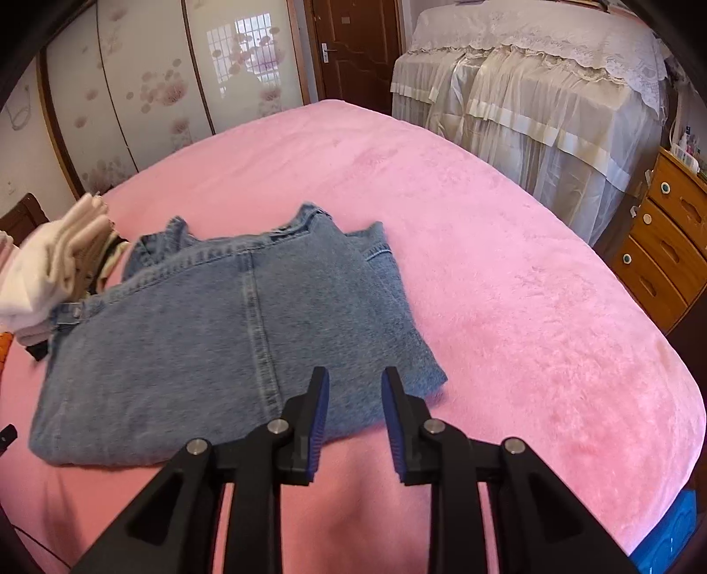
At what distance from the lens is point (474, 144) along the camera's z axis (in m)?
0.960

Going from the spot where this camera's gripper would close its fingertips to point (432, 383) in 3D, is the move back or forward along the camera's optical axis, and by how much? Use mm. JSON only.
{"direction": "forward", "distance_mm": 60}

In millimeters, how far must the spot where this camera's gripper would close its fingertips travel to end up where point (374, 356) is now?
88

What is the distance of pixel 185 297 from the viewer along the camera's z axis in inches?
11.78

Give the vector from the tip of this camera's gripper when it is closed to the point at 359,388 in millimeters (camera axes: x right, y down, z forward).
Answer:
(2, 31, 75)

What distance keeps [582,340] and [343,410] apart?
0.246 m

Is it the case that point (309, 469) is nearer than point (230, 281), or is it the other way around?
point (309, 469)

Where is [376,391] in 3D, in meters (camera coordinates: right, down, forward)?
(0.016, 0.068, 0.200)

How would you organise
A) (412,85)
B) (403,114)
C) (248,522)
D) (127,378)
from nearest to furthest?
(248,522), (127,378), (412,85), (403,114)

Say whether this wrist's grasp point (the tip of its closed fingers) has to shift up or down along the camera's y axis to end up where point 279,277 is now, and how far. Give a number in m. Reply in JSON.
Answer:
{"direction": "up", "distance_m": 0.065}

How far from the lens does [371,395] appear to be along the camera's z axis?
199 mm

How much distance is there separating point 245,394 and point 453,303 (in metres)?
0.211

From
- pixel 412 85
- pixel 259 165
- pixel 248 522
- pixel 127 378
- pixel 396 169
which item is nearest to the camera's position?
pixel 248 522

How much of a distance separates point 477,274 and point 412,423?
234 millimetres

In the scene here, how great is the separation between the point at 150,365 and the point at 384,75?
124.29 inches

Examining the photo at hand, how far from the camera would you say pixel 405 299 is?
0.827ft

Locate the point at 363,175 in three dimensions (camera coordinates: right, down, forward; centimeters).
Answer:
(1.5, -22.7, 44.6)

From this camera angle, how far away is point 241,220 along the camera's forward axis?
0.403 meters

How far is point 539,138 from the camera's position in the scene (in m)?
0.674

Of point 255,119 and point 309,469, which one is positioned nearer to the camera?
point 309,469

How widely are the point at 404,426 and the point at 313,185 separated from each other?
453mm

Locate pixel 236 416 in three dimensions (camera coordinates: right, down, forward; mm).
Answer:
(-102, 97, 201)

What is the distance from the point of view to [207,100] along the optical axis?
4.476ft

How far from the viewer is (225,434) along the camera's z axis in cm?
19.0

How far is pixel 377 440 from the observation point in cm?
18.0

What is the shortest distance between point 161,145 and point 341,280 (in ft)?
7.451

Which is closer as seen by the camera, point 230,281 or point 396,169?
point 230,281
